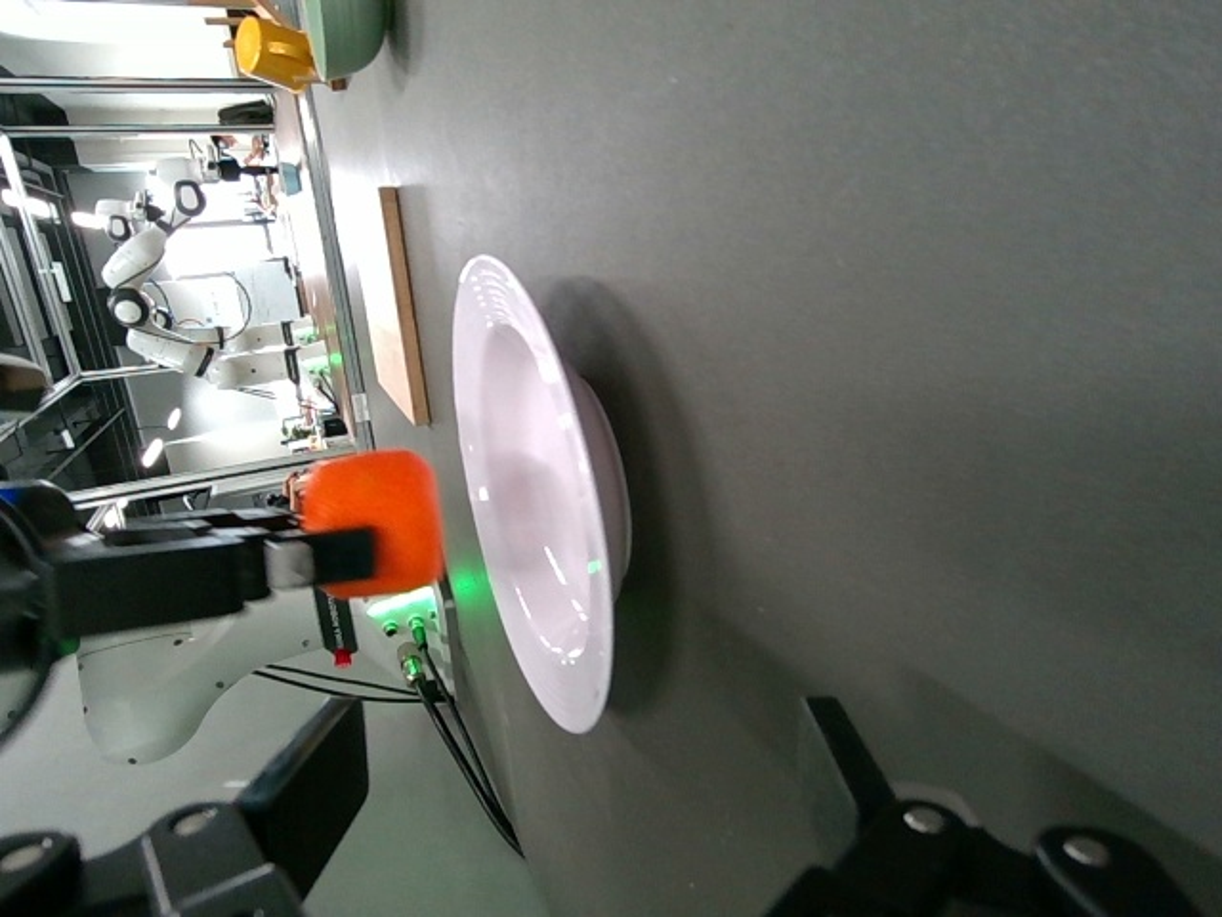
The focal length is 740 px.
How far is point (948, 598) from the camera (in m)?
0.15
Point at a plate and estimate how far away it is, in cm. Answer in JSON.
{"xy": [537, 440], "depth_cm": 37.8}
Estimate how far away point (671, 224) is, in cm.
23.3
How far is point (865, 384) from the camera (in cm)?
16.6
